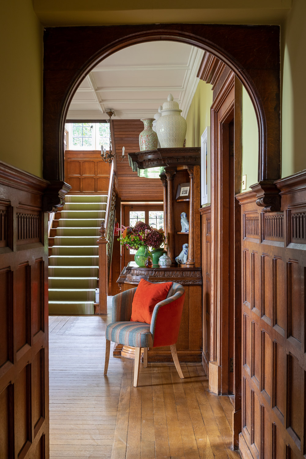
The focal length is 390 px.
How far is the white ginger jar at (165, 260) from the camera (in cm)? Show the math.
Endpoints: (164, 253), (164, 267)
Actual span ≈ 16.5 cm
Apparent span = 267 - 253 = 14 px
Distance from the camera = focal length * actual span / apparent span = 390 * 16.5 / 14 = 459.6 cm
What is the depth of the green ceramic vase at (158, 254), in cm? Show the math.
Endpoints: (158, 248), (158, 267)
Actual span ≈ 23.1 cm
Apparent span = 267 - 248 = 19 px
Distance from the camera = focal length * actual span / apparent span = 390 * 23.1 / 19 = 474.2 cm
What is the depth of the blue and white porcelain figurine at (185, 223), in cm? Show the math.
Endpoints: (184, 212), (185, 232)
Actual span ≈ 24.4 cm
Apparent span = sqrt((185 - 184)^2 + (232 - 212)^2) = 20 px
Distance from the camera = focal length * actual span / apparent span = 390 * 24.4 / 20 = 475.8 cm
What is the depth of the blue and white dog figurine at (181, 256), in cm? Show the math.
Endpoints: (188, 244), (178, 263)
Actual span ≈ 25.7 cm
Apparent span = sqrt((188 - 178)^2 + (263 - 244)^2) = 21 px
Distance from the camera = focal length * actual span / apparent span = 390 * 25.7 / 21 = 477.3 cm
